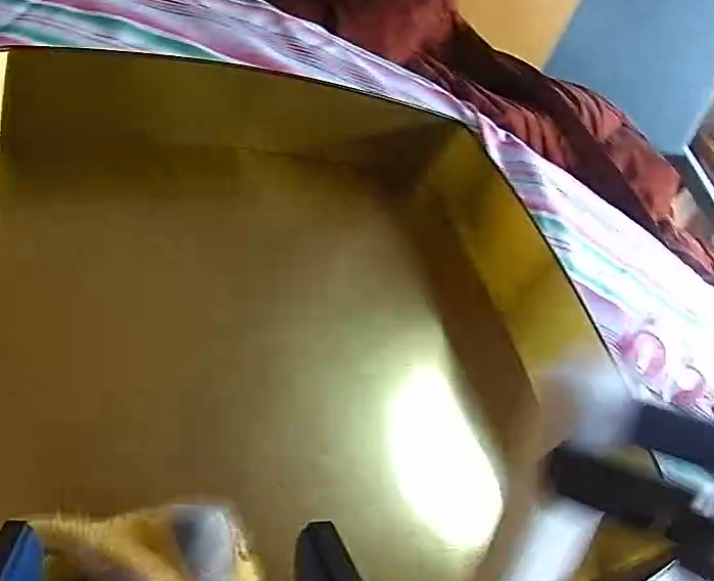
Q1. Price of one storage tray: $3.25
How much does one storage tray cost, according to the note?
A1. One storage tray costs $3.25.

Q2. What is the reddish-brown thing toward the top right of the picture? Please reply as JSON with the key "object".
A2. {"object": "crumpled fabric"}

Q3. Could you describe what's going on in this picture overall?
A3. A shiny gold-coloured box or tray with raised sides fills most of the view, resting on a striped cloth, with bright light reflecting off its base. Dark gripper tips show at the bottom edge, and a blurry pale shape with black parts is at the lower right. Dark reddish-brown fabric lies behind the cloth near the top right.

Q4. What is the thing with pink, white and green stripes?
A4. A striped cloth

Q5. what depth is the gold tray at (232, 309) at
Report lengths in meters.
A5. 0.265 m

